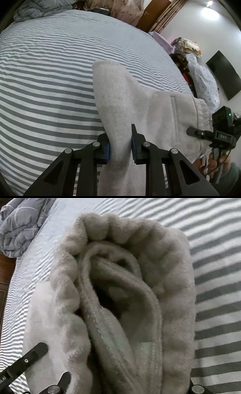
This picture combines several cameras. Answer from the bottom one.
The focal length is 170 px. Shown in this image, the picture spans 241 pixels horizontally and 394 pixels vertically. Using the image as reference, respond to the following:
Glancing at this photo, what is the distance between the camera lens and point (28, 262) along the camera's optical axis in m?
0.80

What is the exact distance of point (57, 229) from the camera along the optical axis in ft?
1.83

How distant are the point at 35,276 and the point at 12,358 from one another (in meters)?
0.38

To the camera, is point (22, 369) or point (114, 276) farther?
point (22, 369)

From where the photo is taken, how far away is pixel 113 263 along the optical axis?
0.332 feet

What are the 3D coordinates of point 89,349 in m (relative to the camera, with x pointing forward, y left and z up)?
(0.075, 0.014, -0.025)

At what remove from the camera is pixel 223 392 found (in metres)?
0.10

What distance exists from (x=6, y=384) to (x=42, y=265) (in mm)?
467

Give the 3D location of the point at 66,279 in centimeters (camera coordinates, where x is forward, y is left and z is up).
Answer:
(7.8, 2.6, 0.8)

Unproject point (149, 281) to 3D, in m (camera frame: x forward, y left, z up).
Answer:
(0.104, -0.018, 0.009)

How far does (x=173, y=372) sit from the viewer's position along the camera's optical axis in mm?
74

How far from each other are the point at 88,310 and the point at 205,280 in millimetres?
114

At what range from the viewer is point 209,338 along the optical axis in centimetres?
12.6

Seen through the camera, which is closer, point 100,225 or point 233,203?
point 100,225

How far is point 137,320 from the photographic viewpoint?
96mm

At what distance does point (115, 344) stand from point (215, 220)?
0.537 ft

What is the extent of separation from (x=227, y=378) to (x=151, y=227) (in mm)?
125

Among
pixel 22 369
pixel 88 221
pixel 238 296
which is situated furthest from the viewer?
pixel 22 369

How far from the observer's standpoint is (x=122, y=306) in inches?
4.20

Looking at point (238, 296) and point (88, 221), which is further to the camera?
point (238, 296)

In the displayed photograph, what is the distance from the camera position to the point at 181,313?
0.08m

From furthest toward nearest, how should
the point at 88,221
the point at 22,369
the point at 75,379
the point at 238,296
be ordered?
the point at 22,369 > the point at 238,296 > the point at 88,221 > the point at 75,379

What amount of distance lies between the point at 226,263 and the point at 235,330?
0.199 ft
